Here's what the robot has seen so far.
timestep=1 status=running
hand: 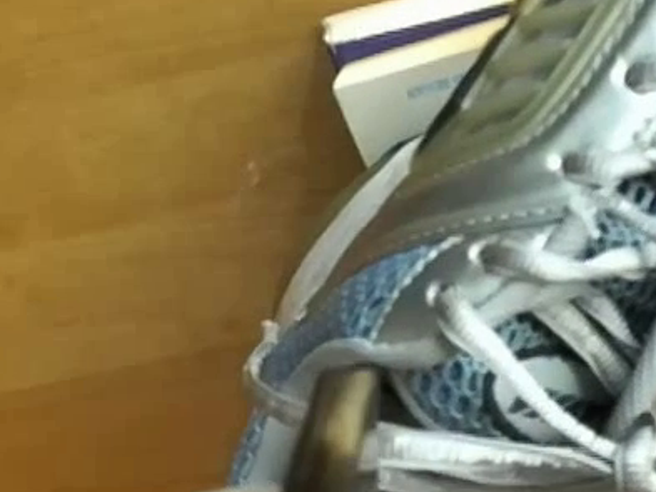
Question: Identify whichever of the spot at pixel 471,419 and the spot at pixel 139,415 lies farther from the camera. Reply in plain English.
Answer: Out of the spot at pixel 471,419 and the spot at pixel 139,415, the one further from the camera is the spot at pixel 139,415.

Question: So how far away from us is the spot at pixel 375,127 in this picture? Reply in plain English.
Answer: The spot at pixel 375,127 has a depth from the camera of 30.5 cm.

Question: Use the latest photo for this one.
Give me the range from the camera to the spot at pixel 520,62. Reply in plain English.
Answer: The camera sees the spot at pixel 520,62 at a depth of 20.9 cm.

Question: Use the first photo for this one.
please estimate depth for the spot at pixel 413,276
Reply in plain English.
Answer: The camera is separated from the spot at pixel 413,276 by 18.9 cm.

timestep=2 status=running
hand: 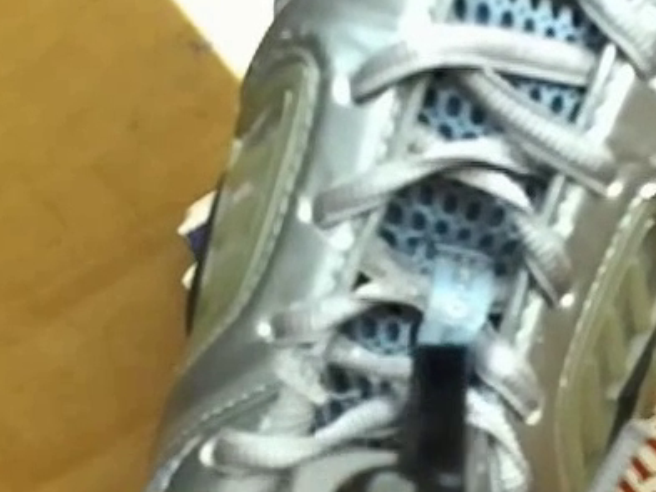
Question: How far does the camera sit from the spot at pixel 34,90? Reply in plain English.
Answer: Relative to the camera, the spot at pixel 34,90 sits at a depth of 32.5 cm.

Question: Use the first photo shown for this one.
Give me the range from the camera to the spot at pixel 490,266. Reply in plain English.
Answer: In camera coordinates, the spot at pixel 490,266 has a depth of 18.9 cm.

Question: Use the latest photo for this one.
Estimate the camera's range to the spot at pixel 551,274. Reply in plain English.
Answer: The image puts the spot at pixel 551,274 at a depth of 17.1 cm.

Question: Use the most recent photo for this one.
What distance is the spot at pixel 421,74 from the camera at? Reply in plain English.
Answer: The spot at pixel 421,74 sits 17.1 cm from the camera.

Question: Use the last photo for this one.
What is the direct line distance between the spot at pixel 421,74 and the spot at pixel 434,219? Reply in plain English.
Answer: As the crow flies, the spot at pixel 421,74 to the spot at pixel 434,219 is 2.2 cm.

